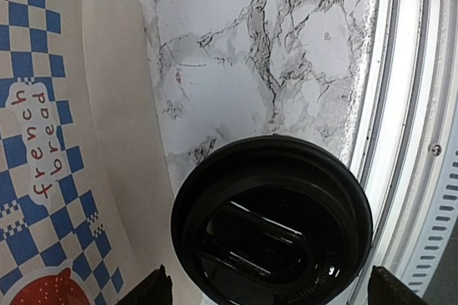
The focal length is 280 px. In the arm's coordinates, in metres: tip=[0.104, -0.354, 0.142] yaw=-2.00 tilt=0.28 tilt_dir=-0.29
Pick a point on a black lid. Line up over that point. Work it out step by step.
Black lid: at (273, 221)
Going straight down, the gripper lands at: (270, 264)
Offset right in the image ≈ 0.001 m
Offset up in the image ≈ 0.021 m
Image right, in the arm's axes = (cos(yaw), sin(yaw)) = (cos(-2.00), sin(-2.00)) = (-0.416, -0.909)
Image up, in the arm's axes = (-sin(yaw), cos(yaw)) = (0.909, -0.416)
Move = offset right × image right + offset up × image up = 0.001 × (-0.416, -0.909) + 0.021 × (0.909, -0.416) = (0.019, -0.010) m
New position = tip + move = (0.104, -0.354) + (0.019, -0.010) = (0.123, -0.364) m
Distance to move = √(0.019² + (-0.010)²) = 0.021 m
Lined up before the move (within 0.02 m)? 0.021 ≥ 0.02, so no
